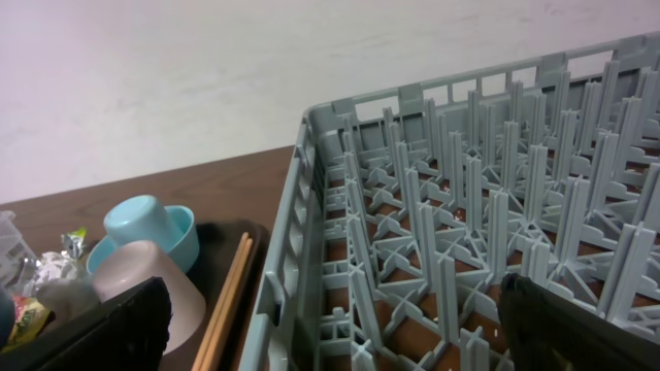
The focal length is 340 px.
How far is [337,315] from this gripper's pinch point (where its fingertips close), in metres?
0.19

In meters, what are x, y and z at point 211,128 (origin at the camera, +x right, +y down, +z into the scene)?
(-0.212, -0.103, 0.615)

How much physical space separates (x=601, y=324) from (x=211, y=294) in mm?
341

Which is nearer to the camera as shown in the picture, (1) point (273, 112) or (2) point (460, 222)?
(2) point (460, 222)

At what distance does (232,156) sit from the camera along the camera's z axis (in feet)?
2.10

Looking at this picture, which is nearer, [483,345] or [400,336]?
[483,345]

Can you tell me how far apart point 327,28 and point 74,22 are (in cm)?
41.0

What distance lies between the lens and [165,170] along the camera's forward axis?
2.181 feet

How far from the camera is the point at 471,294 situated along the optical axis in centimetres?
26.1

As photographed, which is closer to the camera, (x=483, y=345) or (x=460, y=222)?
(x=483, y=345)

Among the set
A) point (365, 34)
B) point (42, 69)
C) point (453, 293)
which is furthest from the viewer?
point (42, 69)

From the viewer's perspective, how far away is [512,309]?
0.284 ft

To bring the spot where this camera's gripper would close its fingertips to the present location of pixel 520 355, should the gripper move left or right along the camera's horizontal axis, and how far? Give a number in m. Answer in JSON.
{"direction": "right", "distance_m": 0.049}

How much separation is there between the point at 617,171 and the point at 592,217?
7.4 centimetres

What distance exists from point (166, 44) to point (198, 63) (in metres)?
0.06

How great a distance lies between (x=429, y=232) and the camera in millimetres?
265

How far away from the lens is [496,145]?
0.41 metres

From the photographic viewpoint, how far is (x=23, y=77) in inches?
23.06

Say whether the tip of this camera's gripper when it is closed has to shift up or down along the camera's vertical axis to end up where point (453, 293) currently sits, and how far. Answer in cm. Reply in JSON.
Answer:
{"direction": "down", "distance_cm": 4.1}

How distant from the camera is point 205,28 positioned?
530 mm

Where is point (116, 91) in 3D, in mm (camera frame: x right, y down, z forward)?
(-374, -165, 588)

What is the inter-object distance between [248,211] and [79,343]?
1.336 ft

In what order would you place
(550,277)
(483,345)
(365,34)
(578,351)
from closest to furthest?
(578,351), (483,345), (550,277), (365,34)

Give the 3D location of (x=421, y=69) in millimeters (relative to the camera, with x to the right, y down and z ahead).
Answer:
(154, -187, 544)

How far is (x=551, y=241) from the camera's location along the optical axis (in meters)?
0.30

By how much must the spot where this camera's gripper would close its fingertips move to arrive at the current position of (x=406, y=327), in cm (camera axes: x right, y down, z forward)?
(6.4, 7.9, 16.9)

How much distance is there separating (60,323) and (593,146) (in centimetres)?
62.7
